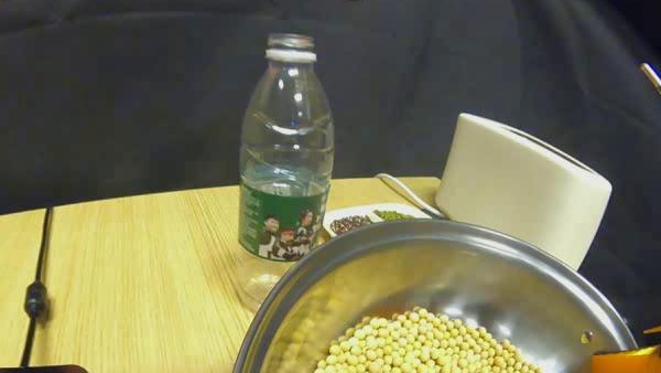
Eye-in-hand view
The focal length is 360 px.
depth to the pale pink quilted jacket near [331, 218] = Not found
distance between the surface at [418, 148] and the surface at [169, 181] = 16.7 inches
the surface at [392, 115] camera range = 22.7 inches
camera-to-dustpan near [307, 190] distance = No dustpan in this image
